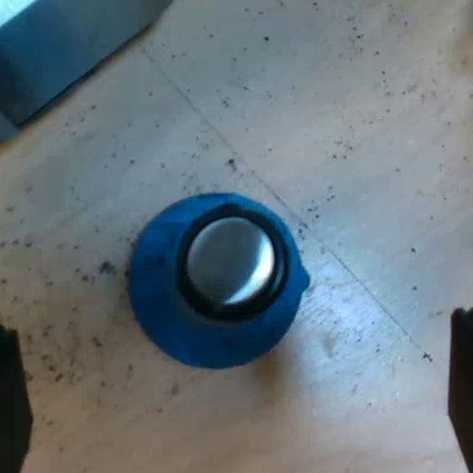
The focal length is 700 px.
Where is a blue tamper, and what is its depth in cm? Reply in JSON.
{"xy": [218, 277], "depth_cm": 14.4}
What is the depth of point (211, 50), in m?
0.227
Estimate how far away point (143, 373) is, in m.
0.207
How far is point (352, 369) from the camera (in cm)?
21.2
